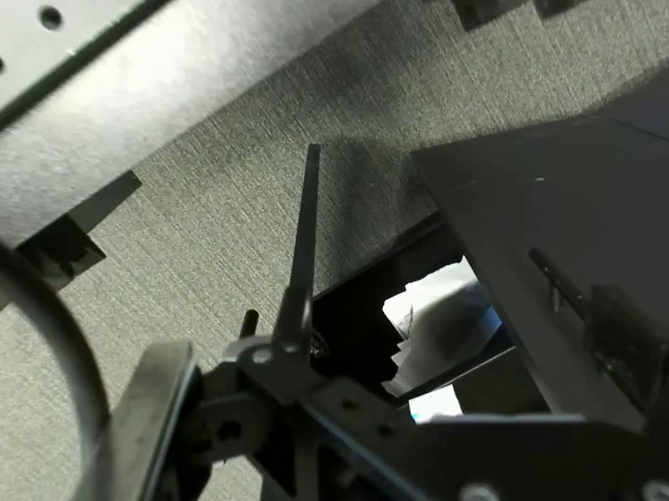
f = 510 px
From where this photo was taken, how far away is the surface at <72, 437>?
~132.6 cm

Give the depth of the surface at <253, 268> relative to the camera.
~113.3 cm

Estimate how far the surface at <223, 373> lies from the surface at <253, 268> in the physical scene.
~102.8 cm

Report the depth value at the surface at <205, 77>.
~22.2 cm

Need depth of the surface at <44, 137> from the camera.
~23.0 cm

